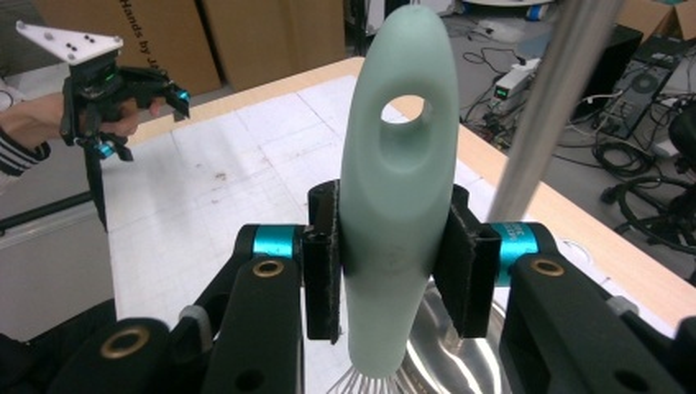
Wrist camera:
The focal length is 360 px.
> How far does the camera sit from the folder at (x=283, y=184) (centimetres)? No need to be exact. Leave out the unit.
Folder not found.
> Guess how far point (x=96, y=253) is from the lens. Report lengths in centimetres. No need to be exact. Leave out the unit.
125
> Need to know if point (x=493, y=183) is further from the camera than the pale green handle at (x=398, y=189).
Yes.
> Give a pixel on the tall pole, and its distance along the optical axis in centimetres.
(x=550, y=99), 15 cm
> depth from camera for point (x=46, y=199)
Report lengths in centimetres. No need to be exact. Leave out the unit.
144
